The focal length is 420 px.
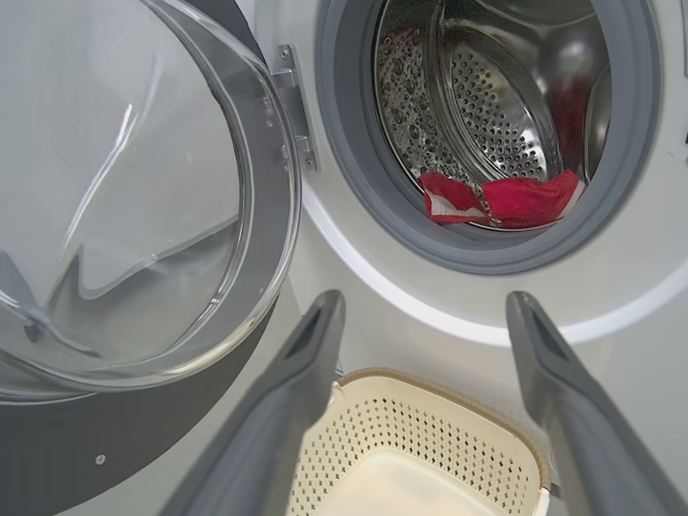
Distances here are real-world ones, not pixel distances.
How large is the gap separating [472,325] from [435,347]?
2.35 inches

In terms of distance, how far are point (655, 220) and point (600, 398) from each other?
0.276 metres

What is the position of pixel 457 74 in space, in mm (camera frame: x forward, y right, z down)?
(710, 192, -311)

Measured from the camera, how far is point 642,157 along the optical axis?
263 mm

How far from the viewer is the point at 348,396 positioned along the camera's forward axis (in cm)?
51.9

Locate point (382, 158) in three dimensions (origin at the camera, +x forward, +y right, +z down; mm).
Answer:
(500, 46, -117)

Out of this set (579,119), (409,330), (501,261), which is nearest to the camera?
(501,261)

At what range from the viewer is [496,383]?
16.74 inches

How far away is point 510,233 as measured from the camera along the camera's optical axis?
40.7cm

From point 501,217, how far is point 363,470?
1.226ft

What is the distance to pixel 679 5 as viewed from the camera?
0.724 ft

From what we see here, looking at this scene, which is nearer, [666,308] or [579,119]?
[666,308]

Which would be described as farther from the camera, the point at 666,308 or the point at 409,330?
the point at 409,330

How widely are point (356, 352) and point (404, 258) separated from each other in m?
0.193

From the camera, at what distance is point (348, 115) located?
46.3cm

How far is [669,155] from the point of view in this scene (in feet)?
0.826

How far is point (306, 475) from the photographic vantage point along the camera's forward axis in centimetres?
49.0

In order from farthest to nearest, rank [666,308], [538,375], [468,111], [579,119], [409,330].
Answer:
[468,111] → [579,119] → [409,330] → [666,308] → [538,375]

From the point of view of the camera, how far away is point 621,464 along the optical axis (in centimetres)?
5.5

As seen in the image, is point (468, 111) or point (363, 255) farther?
point (468, 111)

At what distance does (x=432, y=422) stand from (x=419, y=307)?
0.149m

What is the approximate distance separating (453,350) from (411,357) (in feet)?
0.237

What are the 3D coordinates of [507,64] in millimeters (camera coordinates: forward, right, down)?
(655, 260, -309)
